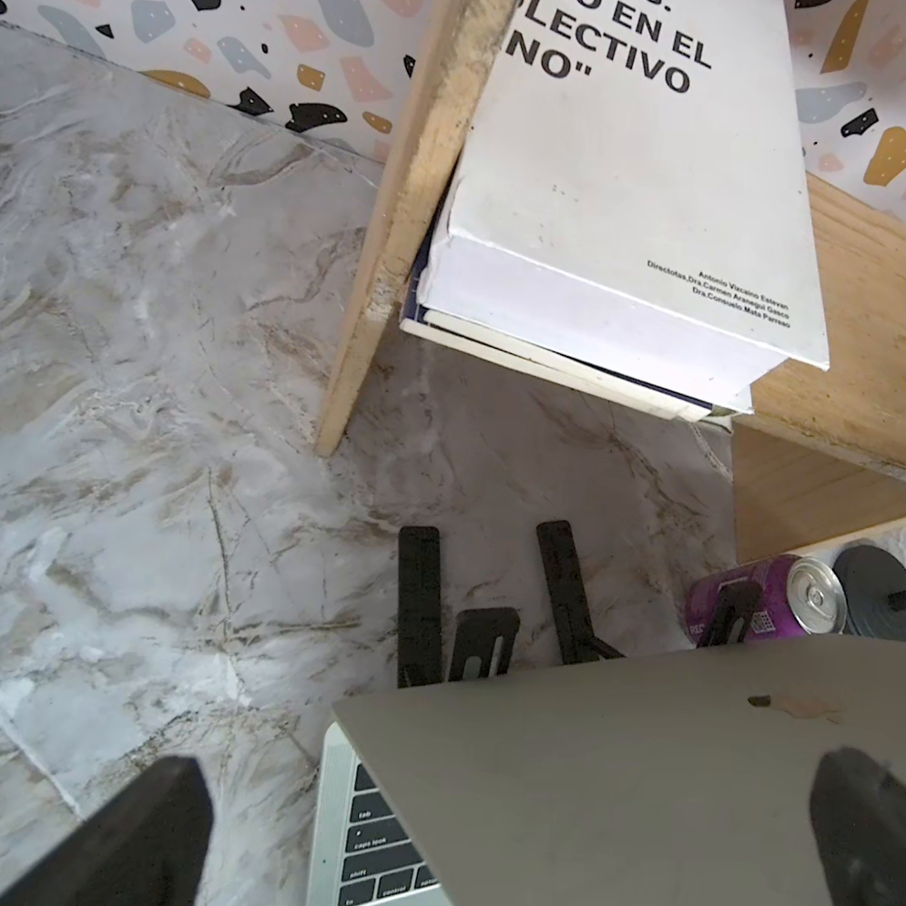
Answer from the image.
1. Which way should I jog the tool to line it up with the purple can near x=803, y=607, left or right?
right
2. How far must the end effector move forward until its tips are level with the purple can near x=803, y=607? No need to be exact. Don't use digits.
ten inches
